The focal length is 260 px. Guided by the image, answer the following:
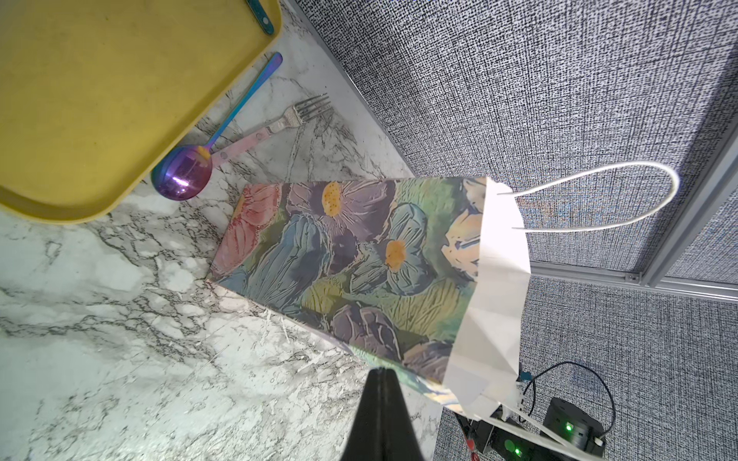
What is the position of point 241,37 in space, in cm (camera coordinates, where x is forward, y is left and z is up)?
(28.2, 14.9, 20.4)

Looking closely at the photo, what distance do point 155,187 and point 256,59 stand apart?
171 mm

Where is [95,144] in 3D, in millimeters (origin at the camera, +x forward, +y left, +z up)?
(203, 222, 67)

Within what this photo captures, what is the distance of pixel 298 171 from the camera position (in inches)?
13.86

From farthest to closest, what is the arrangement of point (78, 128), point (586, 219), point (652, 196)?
point (586, 219) > point (652, 196) > point (78, 128)

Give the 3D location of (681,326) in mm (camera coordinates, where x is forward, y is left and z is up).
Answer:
(665, -789, -221)

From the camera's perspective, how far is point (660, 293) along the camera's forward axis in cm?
70.5

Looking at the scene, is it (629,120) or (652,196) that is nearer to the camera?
(629,120)

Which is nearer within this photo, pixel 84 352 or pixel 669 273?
pixel 84 352

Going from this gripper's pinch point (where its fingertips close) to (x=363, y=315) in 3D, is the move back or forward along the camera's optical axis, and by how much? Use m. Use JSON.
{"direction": "forward", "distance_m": 0.052}

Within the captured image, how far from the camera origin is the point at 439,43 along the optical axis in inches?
14.58

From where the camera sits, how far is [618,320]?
0.73 metres

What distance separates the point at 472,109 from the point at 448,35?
0.409 ft

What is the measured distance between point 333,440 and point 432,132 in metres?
0.56

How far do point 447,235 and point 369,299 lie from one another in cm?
5.6

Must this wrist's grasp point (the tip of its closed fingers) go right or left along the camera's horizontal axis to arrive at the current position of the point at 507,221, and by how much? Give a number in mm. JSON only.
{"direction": "right", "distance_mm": 111}

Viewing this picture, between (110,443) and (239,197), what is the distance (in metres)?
0.23

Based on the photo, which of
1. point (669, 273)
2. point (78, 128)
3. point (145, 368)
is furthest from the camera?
point (669, 273)

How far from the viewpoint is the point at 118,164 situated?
21.4 centimetres

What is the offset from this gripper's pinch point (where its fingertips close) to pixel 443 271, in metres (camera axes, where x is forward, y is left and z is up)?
(0.038, -0.034, 0.033)

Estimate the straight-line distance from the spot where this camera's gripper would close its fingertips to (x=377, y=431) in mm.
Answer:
30

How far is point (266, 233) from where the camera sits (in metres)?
0.24

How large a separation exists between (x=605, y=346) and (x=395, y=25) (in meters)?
0.92

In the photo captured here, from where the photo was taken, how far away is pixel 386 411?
7.2 cm

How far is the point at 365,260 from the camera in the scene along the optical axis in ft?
0.53

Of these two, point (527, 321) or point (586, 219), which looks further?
point (527, 321)

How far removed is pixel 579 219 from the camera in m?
0.61
